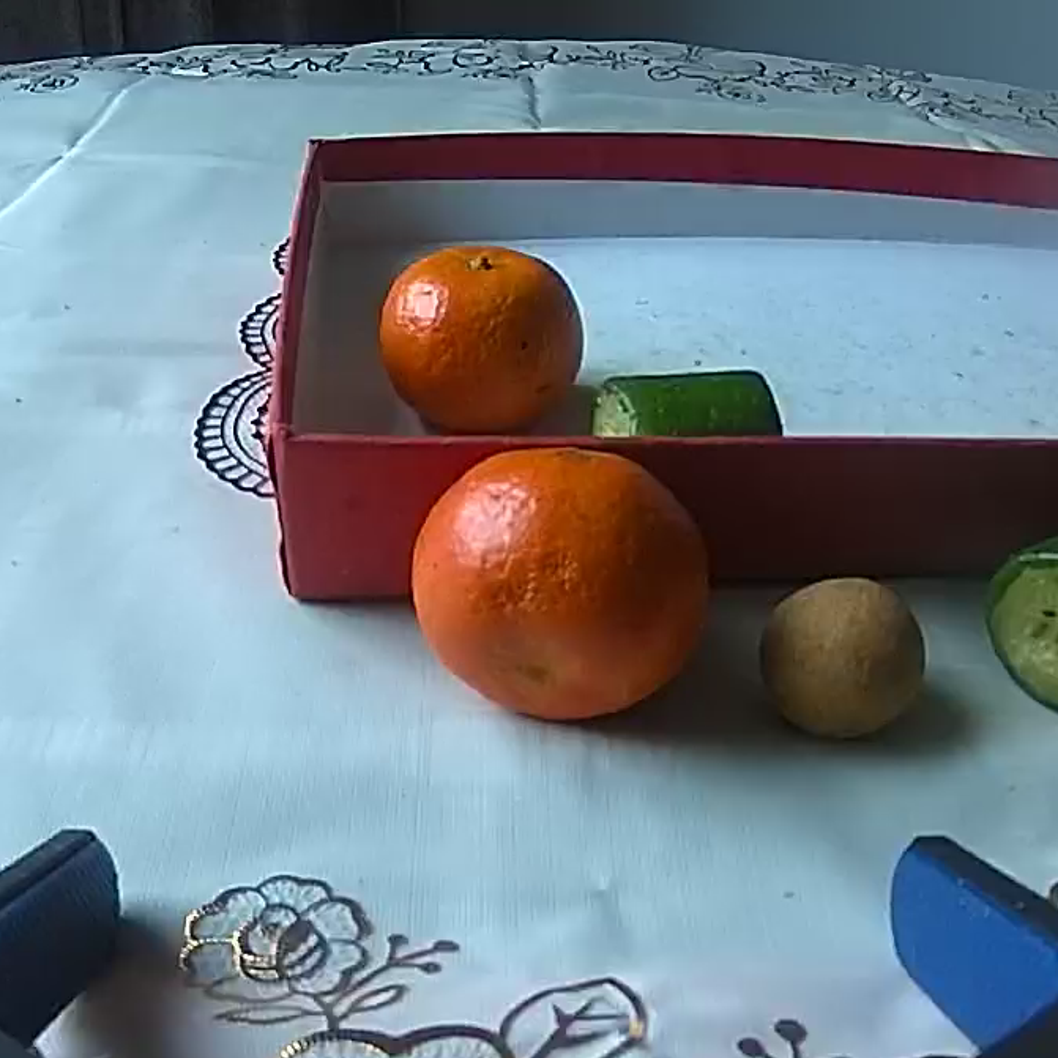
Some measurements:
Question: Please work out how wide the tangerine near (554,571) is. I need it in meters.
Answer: Probably around 0.044 meters.

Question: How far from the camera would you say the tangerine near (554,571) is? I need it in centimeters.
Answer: 16.6 centimeters from the camera.

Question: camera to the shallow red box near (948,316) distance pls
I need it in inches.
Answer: It's 13.0 inches away.

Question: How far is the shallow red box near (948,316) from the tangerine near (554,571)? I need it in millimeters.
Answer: Roughly 219 millimeters in a straight line.

